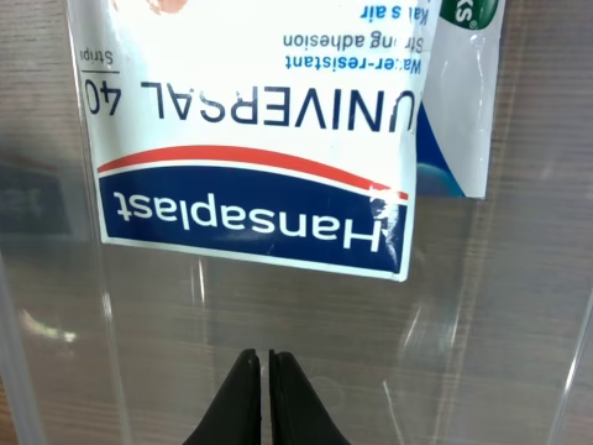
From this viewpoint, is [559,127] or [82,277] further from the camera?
[82,277]

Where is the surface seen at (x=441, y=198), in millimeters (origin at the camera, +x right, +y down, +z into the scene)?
(56, -9, 159)

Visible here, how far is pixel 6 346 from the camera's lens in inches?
8.23

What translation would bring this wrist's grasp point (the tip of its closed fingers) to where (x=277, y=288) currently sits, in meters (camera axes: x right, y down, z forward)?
(-0.003, -0.005, 0.084)

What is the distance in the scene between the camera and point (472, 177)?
0.119 meters

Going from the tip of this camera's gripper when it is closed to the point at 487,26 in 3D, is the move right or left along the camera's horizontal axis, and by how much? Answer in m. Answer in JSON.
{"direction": "right", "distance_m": 0.054}

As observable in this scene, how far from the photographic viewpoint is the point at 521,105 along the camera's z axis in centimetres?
14.6

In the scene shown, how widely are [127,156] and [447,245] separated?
12.7 cm

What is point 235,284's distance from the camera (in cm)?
18.1

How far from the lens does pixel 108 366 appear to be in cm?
20.5

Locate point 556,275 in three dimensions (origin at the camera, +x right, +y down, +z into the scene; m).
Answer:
(0.103, 0.021, 0.163)

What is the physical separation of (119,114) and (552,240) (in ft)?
0.522

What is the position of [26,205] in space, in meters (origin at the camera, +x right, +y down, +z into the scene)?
(-0.128, -0.008, 0.181)

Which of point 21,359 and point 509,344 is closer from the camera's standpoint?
point 509,344

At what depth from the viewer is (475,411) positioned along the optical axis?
0.187 metres

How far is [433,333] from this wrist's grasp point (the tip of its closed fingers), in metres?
0.106

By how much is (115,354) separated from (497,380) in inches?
7.21

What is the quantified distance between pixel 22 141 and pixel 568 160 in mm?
223

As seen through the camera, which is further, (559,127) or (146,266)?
(146,266)

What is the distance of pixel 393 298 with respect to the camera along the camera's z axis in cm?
17.4

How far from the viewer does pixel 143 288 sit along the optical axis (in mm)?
188

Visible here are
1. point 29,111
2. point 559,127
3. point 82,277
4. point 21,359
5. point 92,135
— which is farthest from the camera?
point 21,359

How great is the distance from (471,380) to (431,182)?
110mm

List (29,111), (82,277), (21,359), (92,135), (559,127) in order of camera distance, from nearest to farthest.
(92,135), (559,127), (29,111), (82,277), (21,359)

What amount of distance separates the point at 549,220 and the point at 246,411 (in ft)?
0.469

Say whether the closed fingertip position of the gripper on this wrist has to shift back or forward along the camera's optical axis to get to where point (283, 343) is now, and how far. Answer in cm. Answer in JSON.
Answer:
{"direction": "forward", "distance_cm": 9.3}

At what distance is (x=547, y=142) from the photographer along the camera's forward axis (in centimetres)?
14.9
